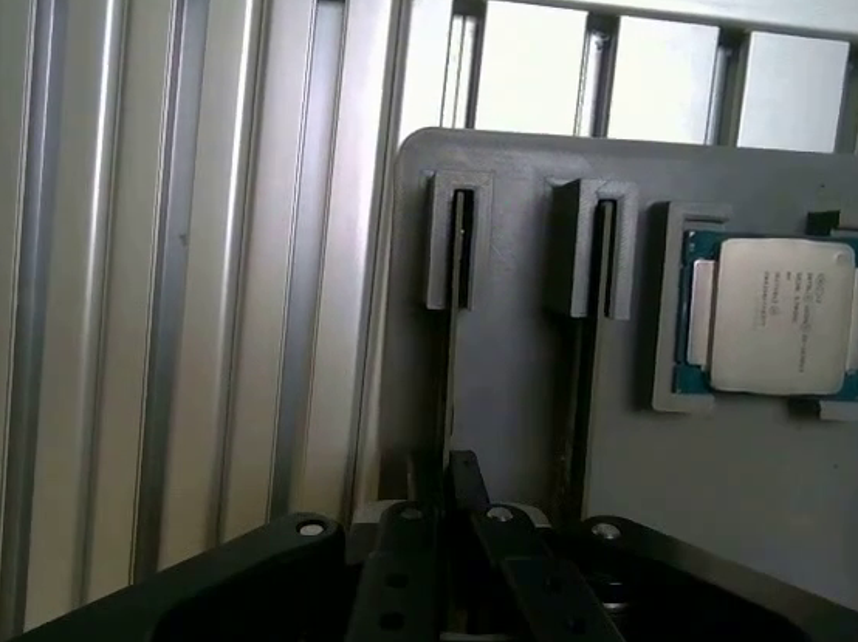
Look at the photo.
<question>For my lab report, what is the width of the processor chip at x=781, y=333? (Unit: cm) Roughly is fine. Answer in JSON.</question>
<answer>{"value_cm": 4}</answer>
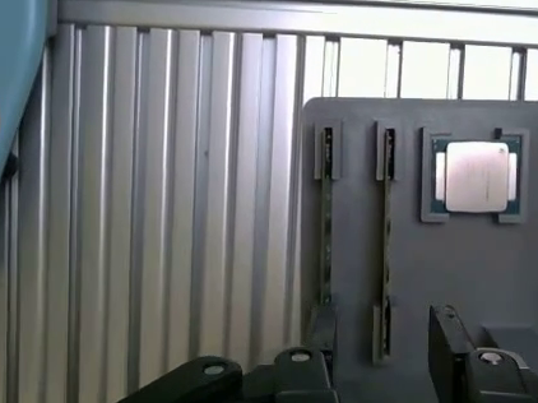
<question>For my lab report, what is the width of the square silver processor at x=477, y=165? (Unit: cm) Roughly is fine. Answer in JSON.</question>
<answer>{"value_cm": 4}</answer>
